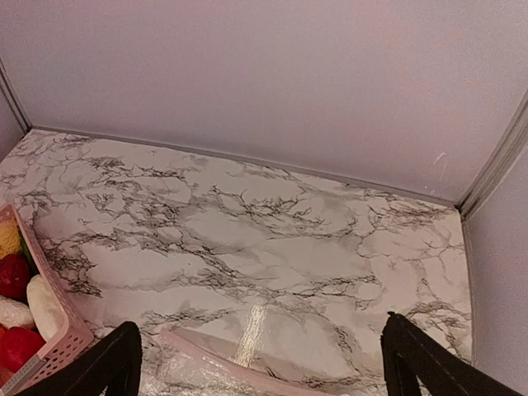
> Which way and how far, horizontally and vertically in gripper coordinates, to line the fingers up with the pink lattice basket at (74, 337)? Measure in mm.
You'd move 219 mm left and 180 mm down.
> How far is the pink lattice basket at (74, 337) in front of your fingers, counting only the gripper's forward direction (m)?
Approximately 0.101 m.
